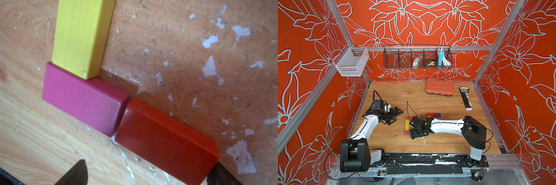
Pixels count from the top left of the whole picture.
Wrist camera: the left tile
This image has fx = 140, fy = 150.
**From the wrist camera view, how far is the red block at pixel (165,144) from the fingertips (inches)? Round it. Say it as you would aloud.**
One inch.

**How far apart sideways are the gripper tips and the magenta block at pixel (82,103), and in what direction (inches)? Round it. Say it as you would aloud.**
Two inches left.

